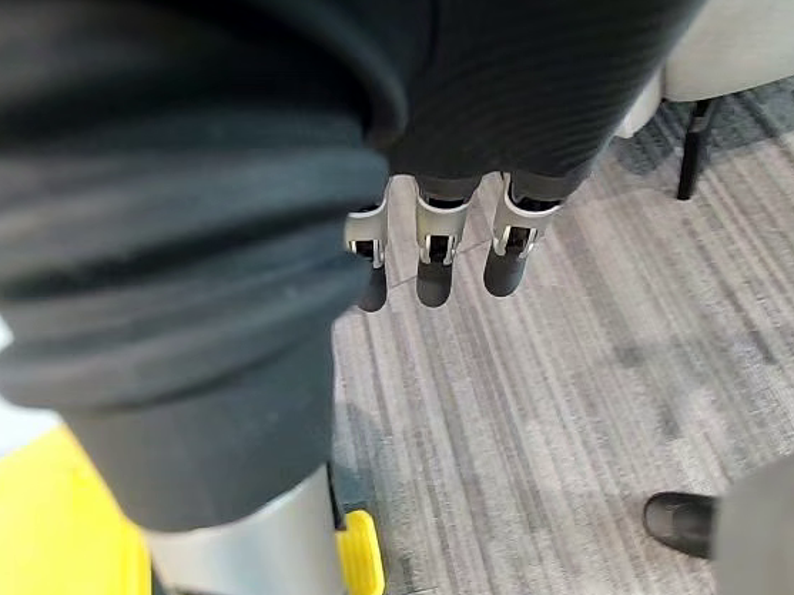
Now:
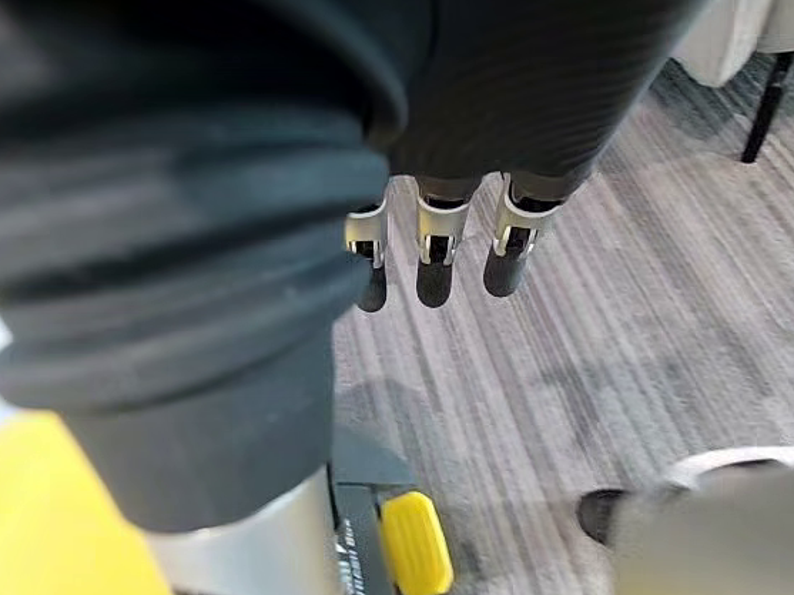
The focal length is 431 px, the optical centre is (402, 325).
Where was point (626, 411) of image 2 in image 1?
[548, 444]
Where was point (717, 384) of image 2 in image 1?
[631, 423]
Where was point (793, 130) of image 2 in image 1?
[732, 164]
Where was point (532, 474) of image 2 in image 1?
[462, 498]
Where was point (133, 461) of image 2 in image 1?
on the gripper
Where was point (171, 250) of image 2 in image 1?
on the gripper
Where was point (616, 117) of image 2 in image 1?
on the gripper
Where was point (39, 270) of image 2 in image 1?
on the gripper
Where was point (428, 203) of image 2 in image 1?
on the gripper
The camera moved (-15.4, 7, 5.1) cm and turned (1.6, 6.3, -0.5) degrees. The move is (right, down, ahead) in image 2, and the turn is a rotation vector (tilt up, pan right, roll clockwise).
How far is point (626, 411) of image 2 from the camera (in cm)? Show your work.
In image 1: (548, 444)
Lens distortion: small
Corrected for the turn = (548, 444) rotated by (-1.6, -6.3, 0.5) degrees = (497, 454)
Shift in x = 497 − 626 = -129 px
Pixels from centre = 497 − 402 = 95 px
Depth = (focal length × move right − pixels from centre × move ahead) / shift = (431 × (-15.4) − 95 × 5.1) / (-129) = (-6637.4 − 484.5) / (-129) = -7121.9 / (-129) = 55.2 cm
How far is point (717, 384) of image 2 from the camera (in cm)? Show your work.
In image 1: (631, 423)
Lens distortion: small
Corrected for the turn = (631, 423) rotated by (-1.6, -6.3, 0.5) degrees = (574, 432)
Shift in x = 574 − 717 = -143 px
Pixels from centre = 574 − 402 = 172 px
Depth = (focal length × move right − pixels from centre × move ahead) / shift = (431 × (-15.4) − 172 × 5.1) / (-143) = (-6637.4 − 877.2) / (-143) = -7514.6 / (-143) = 52.5 cm
